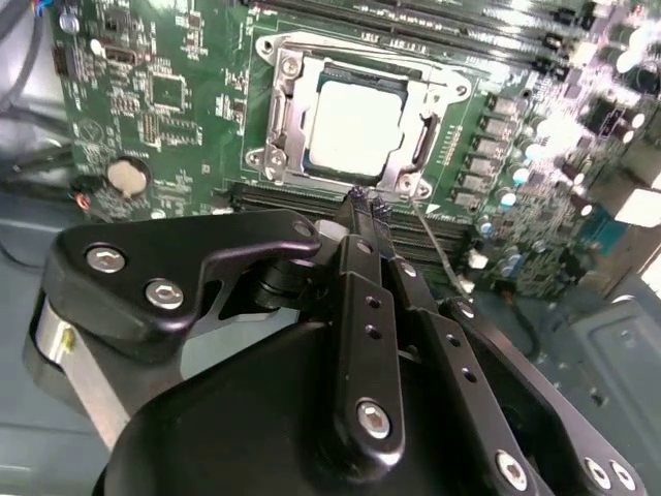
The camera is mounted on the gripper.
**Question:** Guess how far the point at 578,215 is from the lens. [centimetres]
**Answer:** Depth: 24 centimetres.

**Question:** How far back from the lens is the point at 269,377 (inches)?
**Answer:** 3 inches or so.

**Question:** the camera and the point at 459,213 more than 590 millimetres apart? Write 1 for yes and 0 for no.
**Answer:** 0

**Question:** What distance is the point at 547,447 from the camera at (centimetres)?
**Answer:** It's 8 centimetres away.

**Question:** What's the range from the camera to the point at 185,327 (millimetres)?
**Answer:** 69 millimetres or so.

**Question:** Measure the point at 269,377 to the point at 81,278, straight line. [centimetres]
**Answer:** Looks like 3 centimetres.

